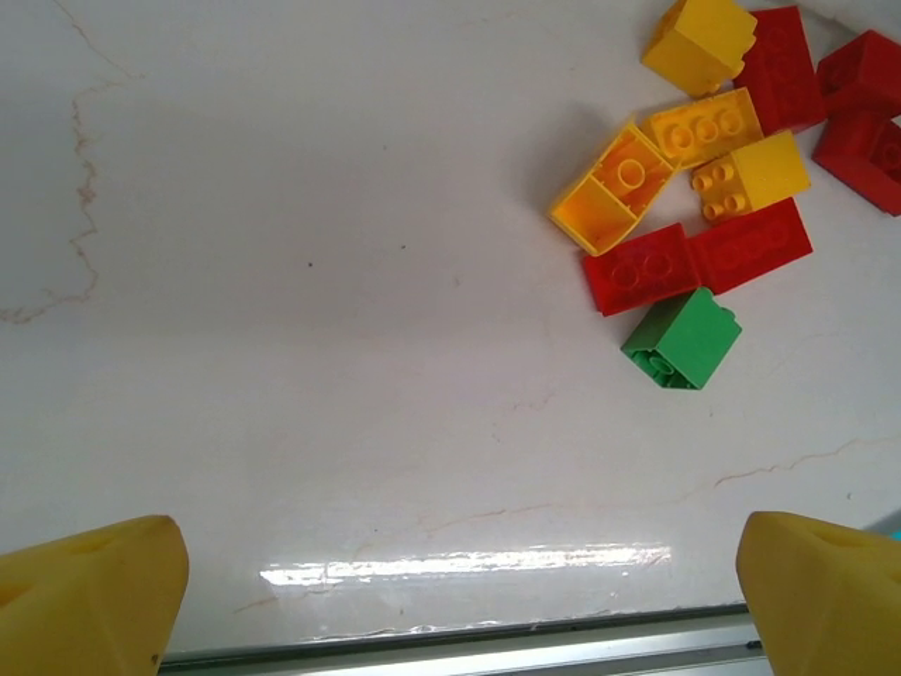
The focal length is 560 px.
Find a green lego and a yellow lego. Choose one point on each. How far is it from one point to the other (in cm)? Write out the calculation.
Green lego: at (686, 334), depth: about 25.8 cm
Yellow lego: at (599, 210), depth: about 25.1 cm
Offset in the image plane: about 7.1 cm
Depth offset = 25.8 - 25.1 = 0.7 cm
Total distance = sqrt(offset in the image plane^2 + depth offset^2) = sqrt(7.1^2 + 0.7^2) = 7.1 cm
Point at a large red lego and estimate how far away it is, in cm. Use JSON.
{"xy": [777, 76], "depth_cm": 28.9}
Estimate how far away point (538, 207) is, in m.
0.279
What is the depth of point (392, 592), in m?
0.256
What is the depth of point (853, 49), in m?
0.298
